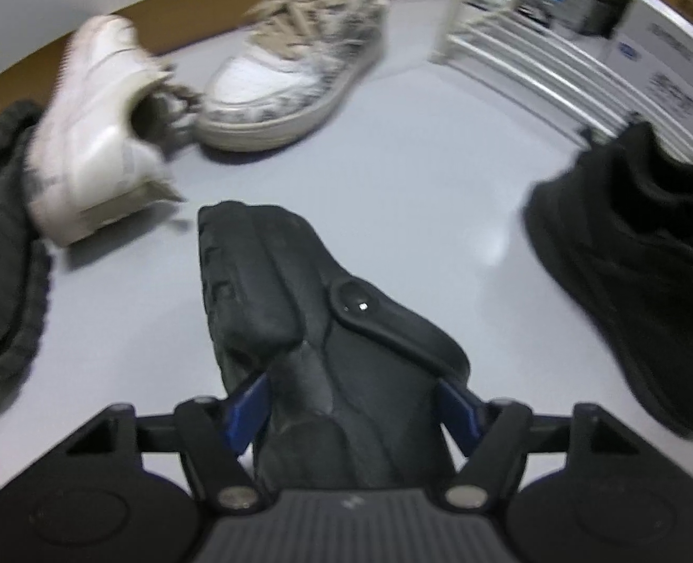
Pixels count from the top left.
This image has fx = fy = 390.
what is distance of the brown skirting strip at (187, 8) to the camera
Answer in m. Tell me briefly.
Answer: That's 0.376 metres.
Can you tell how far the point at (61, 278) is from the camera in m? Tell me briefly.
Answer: I'd say 0.257 metres.
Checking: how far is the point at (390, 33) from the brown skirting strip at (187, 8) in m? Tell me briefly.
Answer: My estimate is 0.286 metres.
